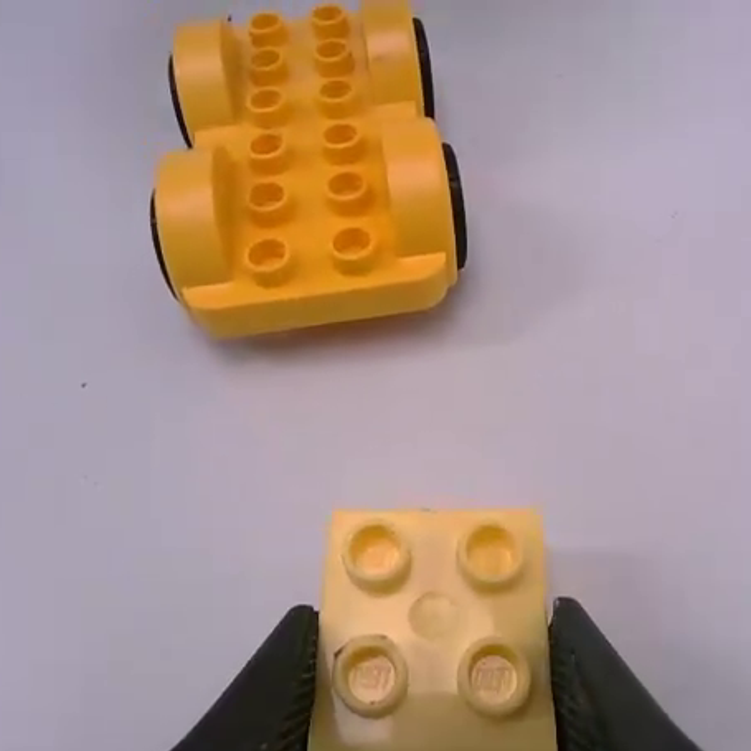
fingertip-to-small yellow block at <433, 733> displacement: right by 0 mm, down by 1 mm and back by 15 mm
